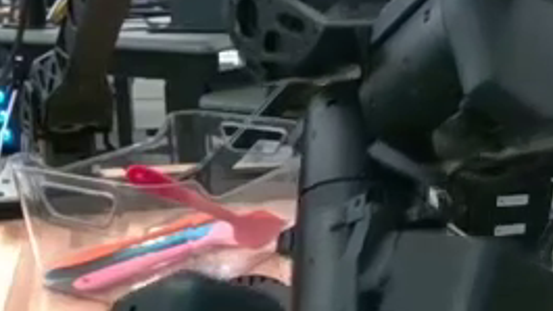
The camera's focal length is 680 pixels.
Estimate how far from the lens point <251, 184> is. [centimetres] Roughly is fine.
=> Looks like 59 centimetres.
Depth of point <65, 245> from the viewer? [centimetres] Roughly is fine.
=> Somewhere near 53 centimetres.
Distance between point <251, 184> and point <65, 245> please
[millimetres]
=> About 162 millimetres, straight-line.
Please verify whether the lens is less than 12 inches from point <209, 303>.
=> yes
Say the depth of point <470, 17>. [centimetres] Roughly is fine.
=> Looks like 21 centimetres.
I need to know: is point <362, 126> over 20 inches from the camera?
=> no
